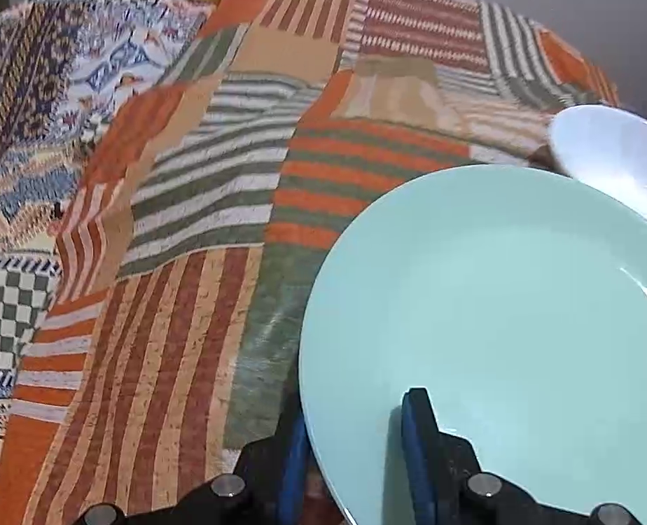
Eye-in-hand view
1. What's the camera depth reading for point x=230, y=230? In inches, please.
8.7 inches
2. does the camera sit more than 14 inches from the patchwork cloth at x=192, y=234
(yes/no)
no
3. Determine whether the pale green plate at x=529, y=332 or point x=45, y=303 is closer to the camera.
the pale green plate at x=529, y=332
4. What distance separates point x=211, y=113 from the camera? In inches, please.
15.0 inches
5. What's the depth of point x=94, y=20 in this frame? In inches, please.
21.0 inches
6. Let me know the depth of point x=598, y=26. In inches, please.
51.2 inches
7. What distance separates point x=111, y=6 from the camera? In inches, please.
21.7 inches
